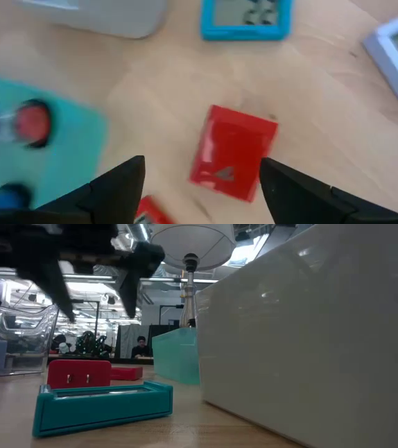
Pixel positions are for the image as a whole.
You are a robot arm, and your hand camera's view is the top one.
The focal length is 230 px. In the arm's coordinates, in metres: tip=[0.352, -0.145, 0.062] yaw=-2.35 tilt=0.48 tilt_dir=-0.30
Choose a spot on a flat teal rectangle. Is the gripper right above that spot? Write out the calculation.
Flat teal rectangle: pixel (75, 142)
Where the gripper would land: (210, 159)
Error right in the picture ≈ -0.122 m
Error up in the picture ≈ 0.013 m
Picture right, in the arm's axes = (cos(yaw), sin(yaw)) = (cos(-2.35), sin(-2.35)) = (-0.703, -0.711)
Picture up, in the arm's axes = (-sin(yaw), cos(yaw)) = (0.711, -0.703)
Move = error right × picture right + error up × picture up = -0.122 × (-0.703, -0.711) + 0.013 × (0.711, -0.703) = (0.095, 0.078) m
New position = tip + move = (0.352, -0.145) + (0.095, 0.078) = (0.447, -0.067) m
Distance to move = √(0.095² + 0.078²) = 0.123 m
Lined up (within 0.02 m)? 0.123 ≥ 0.02, so no
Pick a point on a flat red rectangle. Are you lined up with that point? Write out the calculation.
Flat red rectangle: pixel (235, 153)
Where the gripper would land: (210, 159)
Error right in the picture ≈ 0.016 m
Error up in the picture ≈ 0.005 m
Picture right, in the arm's axes = (cos(yaw), sin(yaw)) = (cos(-2.35), sin(-2.35)) = (-0.703, -0.711)
Picture up, in the arm's axes = (-sin(yaw), cos(yaw)) = (0.711, -0.703)
Move = error right × picture right + error up × picture up = 0.016 × (-0.703, -0.711) + 0.005 × (0.711, -0.703) = (-0.008, -0.015) m
New position = tip + move = (0.352, -0.145) + (-0.008, -0.015) = (0.344, -0.160) m
Distance to move = √((-0.008)² + (-0.015)²) = 0.017 m
Lined up (within 0.02 m)? 0.017 < 0.02, so yes
